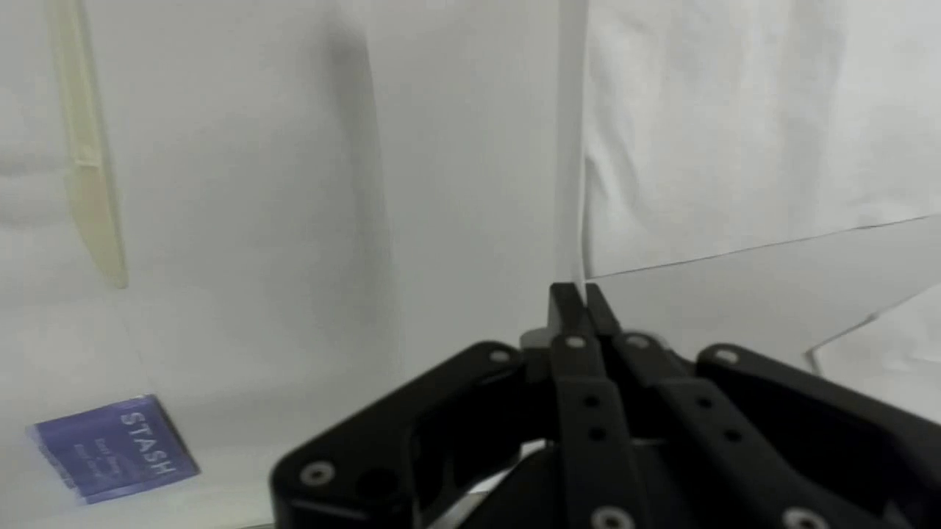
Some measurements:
- true width of the purple packet located at x=113, y=449 (mm): 82
